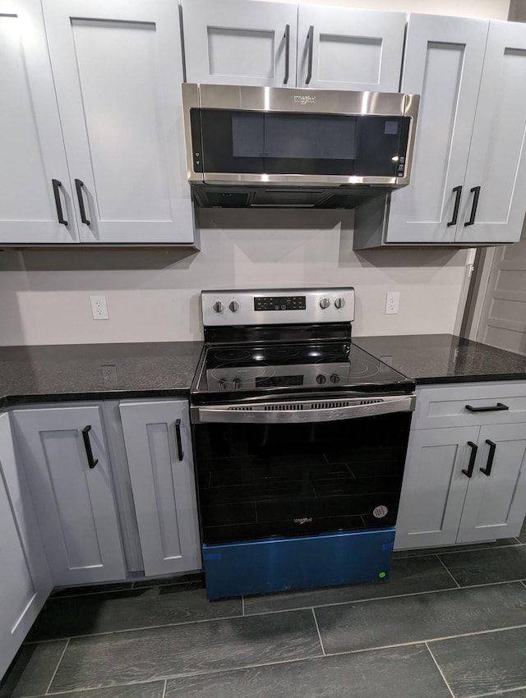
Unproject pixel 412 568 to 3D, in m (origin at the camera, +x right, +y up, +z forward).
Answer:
(0.69, -1.02, 1.43)

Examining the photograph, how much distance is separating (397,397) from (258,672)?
1.06 meters

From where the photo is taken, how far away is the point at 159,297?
1598 millimetres

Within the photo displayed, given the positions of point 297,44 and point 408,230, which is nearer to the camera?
point 297,44

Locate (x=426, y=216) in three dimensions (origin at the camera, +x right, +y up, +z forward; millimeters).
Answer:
(699, 566, 1322)

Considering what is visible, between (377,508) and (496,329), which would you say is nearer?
(377,508)

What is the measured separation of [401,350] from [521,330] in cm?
188

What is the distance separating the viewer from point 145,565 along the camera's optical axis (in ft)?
4.12

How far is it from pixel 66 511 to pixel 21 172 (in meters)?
1.26

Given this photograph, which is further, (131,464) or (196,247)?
(196,247)

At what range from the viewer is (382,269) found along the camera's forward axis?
1.68 m

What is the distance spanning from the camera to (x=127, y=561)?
1271mm

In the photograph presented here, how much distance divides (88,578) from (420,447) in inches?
57.0

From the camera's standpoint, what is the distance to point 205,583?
4.47 feet

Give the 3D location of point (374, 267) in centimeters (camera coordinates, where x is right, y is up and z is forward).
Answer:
(60, 44, 167)

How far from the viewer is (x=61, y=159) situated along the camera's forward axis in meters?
1.13

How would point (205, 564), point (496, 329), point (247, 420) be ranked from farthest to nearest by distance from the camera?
1. point (496, 329)
2. point (205, 564)
3. point (247, 420)

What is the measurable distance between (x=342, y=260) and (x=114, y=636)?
190cm

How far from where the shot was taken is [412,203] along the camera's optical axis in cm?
130

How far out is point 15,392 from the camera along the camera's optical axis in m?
1.03

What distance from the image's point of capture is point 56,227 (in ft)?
3.90

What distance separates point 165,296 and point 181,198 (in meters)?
0.54

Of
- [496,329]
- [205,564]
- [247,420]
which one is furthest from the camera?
[496,329]
